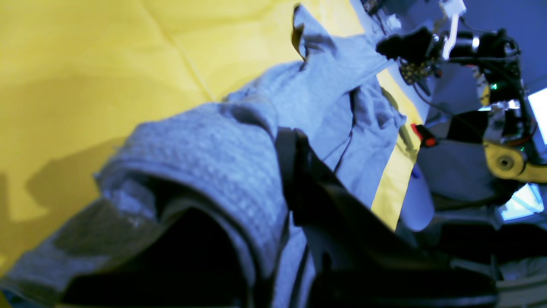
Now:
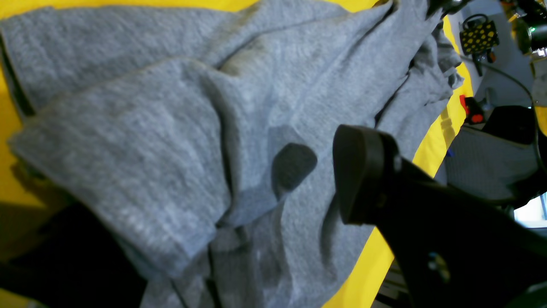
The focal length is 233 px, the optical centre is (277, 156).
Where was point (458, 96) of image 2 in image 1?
[409, 125]
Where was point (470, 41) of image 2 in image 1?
[409, 73]
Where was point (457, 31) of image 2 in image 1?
[396, 66]
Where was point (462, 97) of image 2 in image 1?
[413, 126]
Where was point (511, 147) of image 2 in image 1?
[477, 149]
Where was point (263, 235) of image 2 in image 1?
out of view
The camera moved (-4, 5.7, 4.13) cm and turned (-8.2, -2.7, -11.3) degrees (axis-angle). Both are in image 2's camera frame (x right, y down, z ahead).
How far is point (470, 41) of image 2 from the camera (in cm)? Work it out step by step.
Match in image 1: (409, 73)
Lens distortion: small
With the camera's turn undone = (409, 73) rotated by (8.2, 2.7, 11.3) degrees = (451, 62)
Shift in y = 62 - 41 = 21 px
Pixels from centre = 62 - 156 = -94 px
Depth = (focal length · move down - pixels from centre · move ahead) / shift = (233 · 5.7 - (-94) · 4.13) / 21 = (1328.1 - (-388.22)) / 21 = 1716.32 / 21 = 81.7 cm
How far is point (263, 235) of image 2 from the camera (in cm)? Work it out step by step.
Match in image 1: out of view, so can't triangulate
Depth ≈ 11.9 cm
